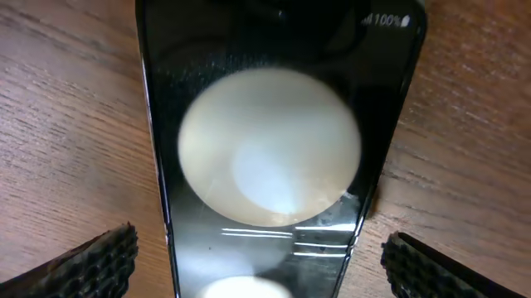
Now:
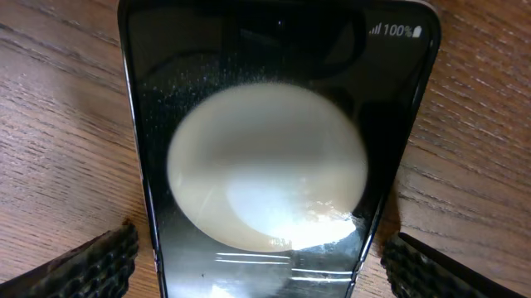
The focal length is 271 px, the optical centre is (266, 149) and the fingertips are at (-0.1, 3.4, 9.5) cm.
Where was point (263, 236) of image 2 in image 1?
[266, 211]
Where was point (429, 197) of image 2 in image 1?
[419, 177]
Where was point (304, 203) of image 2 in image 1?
[303, 180]
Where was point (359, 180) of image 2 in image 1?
[353, 161]
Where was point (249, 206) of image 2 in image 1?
[252, 183]
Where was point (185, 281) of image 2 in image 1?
[193, 253]
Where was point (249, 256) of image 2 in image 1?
[253, 231]
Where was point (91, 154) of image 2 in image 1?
[109, 135]
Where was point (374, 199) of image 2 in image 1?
[367, 178]
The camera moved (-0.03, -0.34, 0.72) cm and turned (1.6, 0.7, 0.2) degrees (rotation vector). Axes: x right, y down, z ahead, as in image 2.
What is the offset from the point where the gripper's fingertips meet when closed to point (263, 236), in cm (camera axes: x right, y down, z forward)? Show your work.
In image 1: (266, 211)
Lens distortion: small
Corrected for the turn = (266, 211) rotated by (-1.6, -0.7, -0.2) degrees = (263, 219)
Parallax in y = 219 - 236 = -17 px
Pixels from centre = 219 - 149 = 70 px
Depth = (focal length × move down - pixels from centre × move ahead) / parallax = (271 × (-0.34) - 70 × 0.72) / (-17) = (-92.14 - 50.4) / (-17) = -142.54 / (-17) = 8.4 cm
Right of the camera = (x - centre x) × depth / focal length = (263 - 266) × 8.4 / 271 = -0.1 cm
Down from the camera = (y - centre y) × depth / focal length = (236 - 149) × 8.4 / 271 = 2.7 cm
From the fingertips = (right, down, depth) - fingertips = (-0.1, 2.7, 8.4) - (-0.1, 3.4, 9.5) = (0.0, -0.7, -1.1) cm
If I closed now, would that point be between the fingertips? maybe
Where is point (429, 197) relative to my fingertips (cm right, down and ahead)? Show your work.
In image 1: (419, 177)
Lens distortion: small
Corrected for the turn = (419, 177) rotated by (-1.6, -0.7, -0.2) degrees = (415, 184)
Parallax in x = 415 - 429 = -14 px
Pixels from centre = 415 - 266 = 149 px
Depth = (focal length × move right - pixels from centre × move ahead) / parallax = (271 × (-0.03) - 149 × 0.72) / (-14) = (-8.13 - 107.28) / (-14) = -115.41 / (-14) = 8.2 cm
Right of the camera = (x - centre x) × depth / focal length = (429 - 266) × 8.2 / 271 = 4.9 cm
Down from the camera = (y - centre y) × depth / focal length = (197 - 149) × 8.2 / 271 = 1.5 cm
From the fingertips = (right, down, depth) - fingertips = (4.9, 1.5, 8.2) - (-0.1, 3.4, 9.5) = (5.0, -1.9, -1.3) cm
If I closed now, would that point be between the fingertips? no
